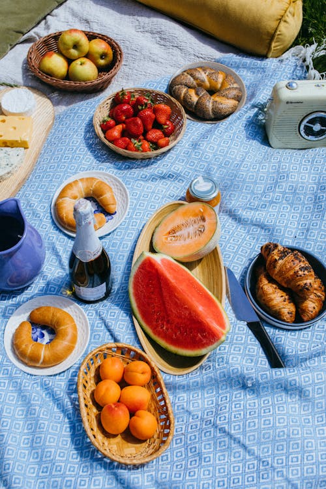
The wicker basket of apples at pixel [75, 60]: how much farther than the wooden serving tray at pixel [201, 272]? [metres] Number only.
Answer:
0.39
What is the depth value of the spot at pixel [139, 371]? [metres] Number only.
Answer:
1.27
How far does the woven basket of apricots at pixel [124, 404] lie from the point of view of this shot? [metres] Number only.
Answer:
1.26
Of the black handled knife and the spot at pixel [164, 150], is the latter farther from the camera? True or false?
Answer:
True.
How far does the camera sit from the watermelon slice at pixel [175, 306]? [metres] Number only.
Answer:
1.36
